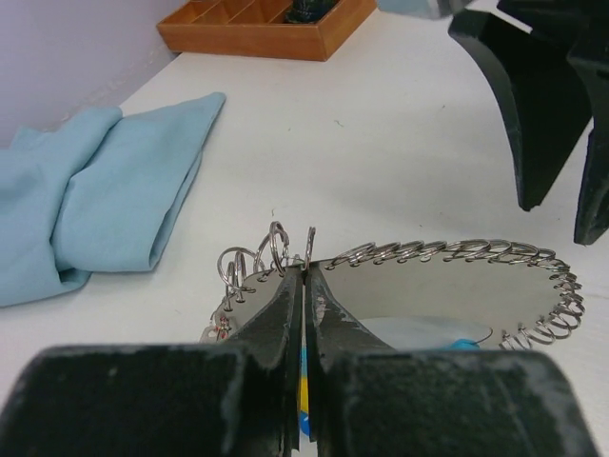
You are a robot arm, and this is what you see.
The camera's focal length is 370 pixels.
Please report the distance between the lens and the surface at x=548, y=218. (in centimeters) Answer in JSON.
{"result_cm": 27.5}
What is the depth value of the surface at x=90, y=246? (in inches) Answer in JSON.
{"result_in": 13.2}
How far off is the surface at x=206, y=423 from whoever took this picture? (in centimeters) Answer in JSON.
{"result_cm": 3.0}
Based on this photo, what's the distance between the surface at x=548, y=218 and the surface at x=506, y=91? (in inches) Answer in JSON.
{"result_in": 5.8}
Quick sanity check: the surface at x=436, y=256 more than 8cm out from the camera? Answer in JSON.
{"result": true}
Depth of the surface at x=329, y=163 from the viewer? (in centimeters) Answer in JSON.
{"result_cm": 37.6}
